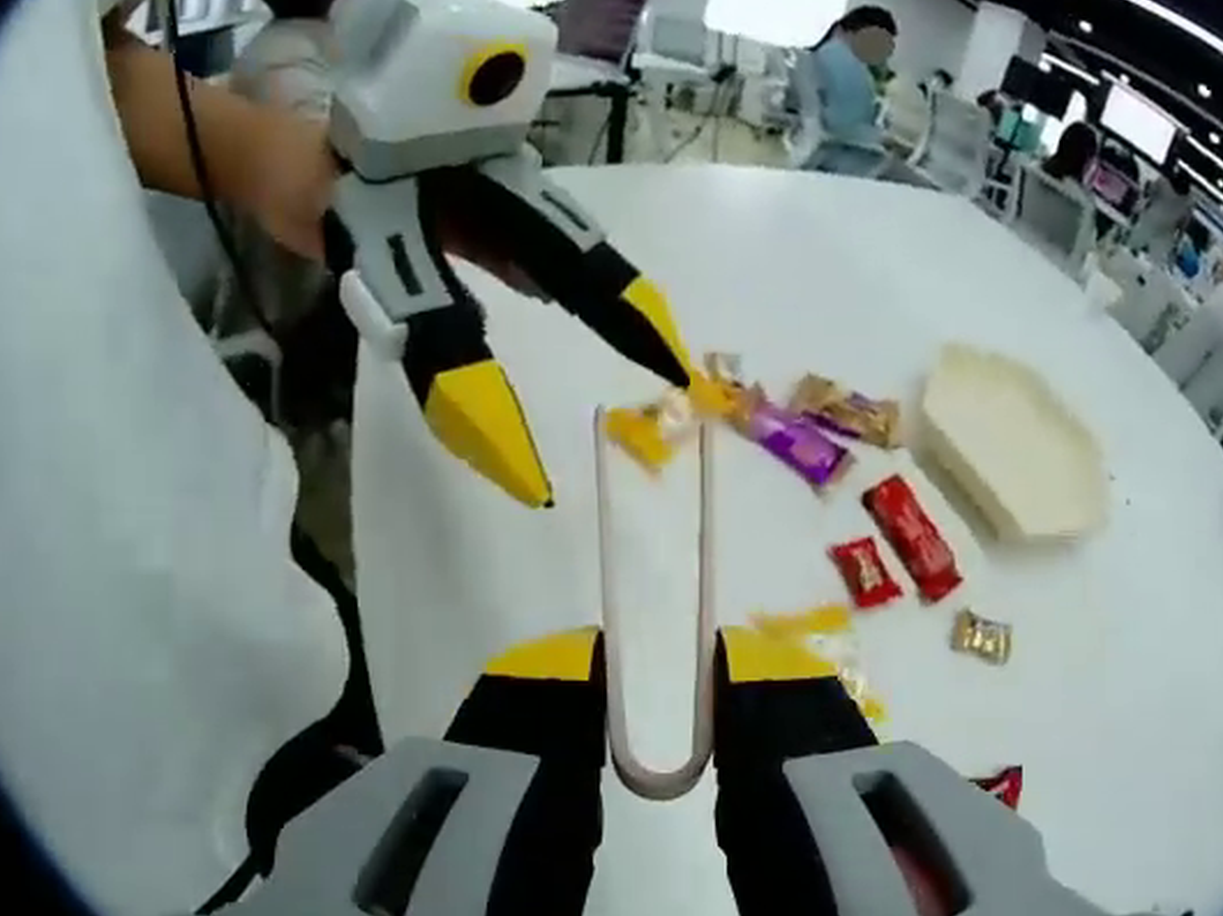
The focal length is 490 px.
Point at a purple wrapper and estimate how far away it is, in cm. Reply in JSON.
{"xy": [778, 430], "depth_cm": 29.6}
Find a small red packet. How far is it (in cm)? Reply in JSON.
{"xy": [871, 582], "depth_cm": 22.9}
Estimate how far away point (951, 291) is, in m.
0.53
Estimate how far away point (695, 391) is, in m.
0.31
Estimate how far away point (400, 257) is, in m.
0.14
